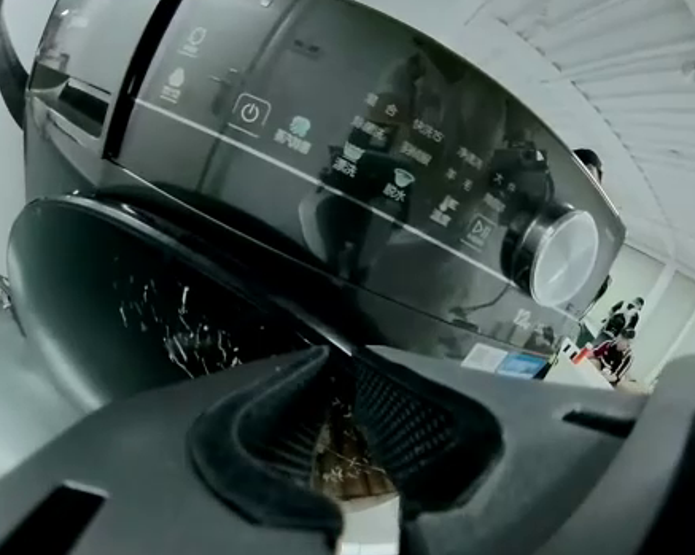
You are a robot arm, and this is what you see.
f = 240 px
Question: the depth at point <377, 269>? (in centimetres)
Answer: around 13.7 cm

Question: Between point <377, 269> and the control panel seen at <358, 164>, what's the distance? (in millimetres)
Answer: around 59 mm

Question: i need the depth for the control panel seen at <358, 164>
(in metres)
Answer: around 0.110 m

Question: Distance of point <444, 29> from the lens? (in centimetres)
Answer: around 7.8 cm

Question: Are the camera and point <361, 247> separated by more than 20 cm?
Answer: no

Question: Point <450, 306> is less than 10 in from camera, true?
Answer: yes

